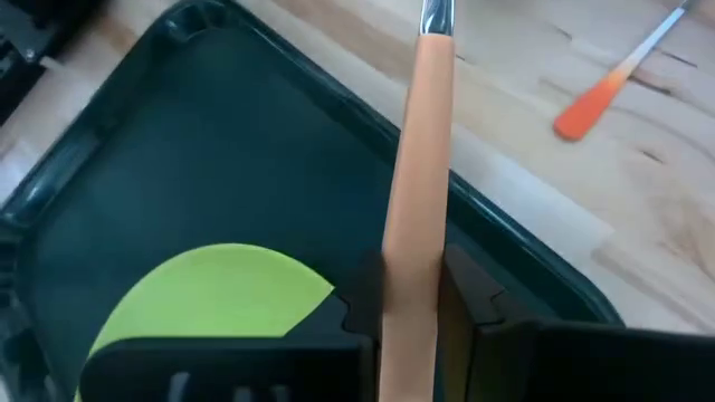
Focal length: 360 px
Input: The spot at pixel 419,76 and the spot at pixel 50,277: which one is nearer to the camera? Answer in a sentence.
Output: The spot at pixel 419,76 is the nearer one.
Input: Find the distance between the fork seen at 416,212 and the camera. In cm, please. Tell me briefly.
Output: Looks like 10.3 cm.
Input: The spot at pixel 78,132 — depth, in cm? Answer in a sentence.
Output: The camera is 33.1 cm from the spot at pixel 78,132.
